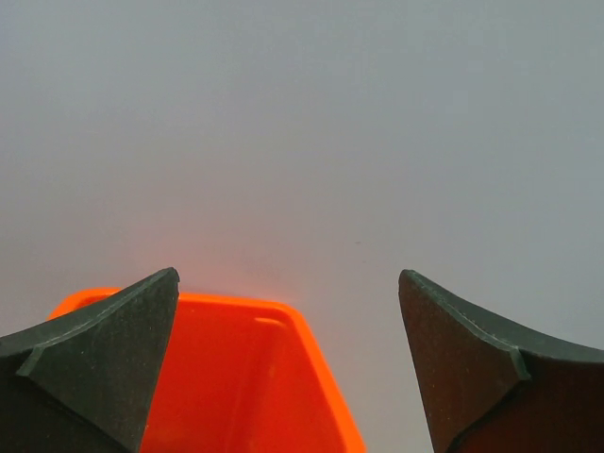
(1) Where along the depth axis is the surface at (421, 127), counting from the camera?
(a) 0.674 metres
(b) 0.960 metres
(c) 0.474 metres
Solution: (c) 0.474 metres
(2) Measure how far the surface at (89, 103) and the surface at (421, 127) are from each other.
(a) 0.418 metres
(b) 0.917 metres
(c) 0.619 metres
Solution: (a) 0.418 metres
(3) Looking at this photo, what's the depth of the surface at (94, 33)?
(a) 0.051 metres
(b) 0.212 metres
(c) 0.432 metres
(d) 0.104 metres
Solution: (c) 0.432 metres
